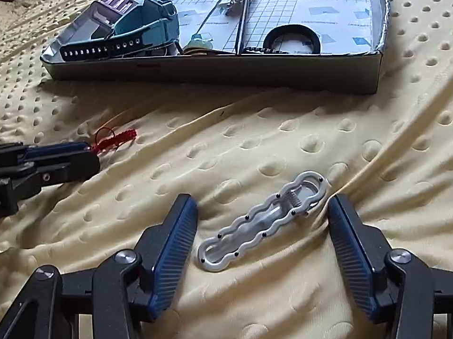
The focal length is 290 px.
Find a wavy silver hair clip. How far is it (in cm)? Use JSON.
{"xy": [262, 221], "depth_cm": 10.6}
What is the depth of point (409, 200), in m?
0.103
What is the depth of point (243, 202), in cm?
11.5
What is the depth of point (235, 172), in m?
0.128
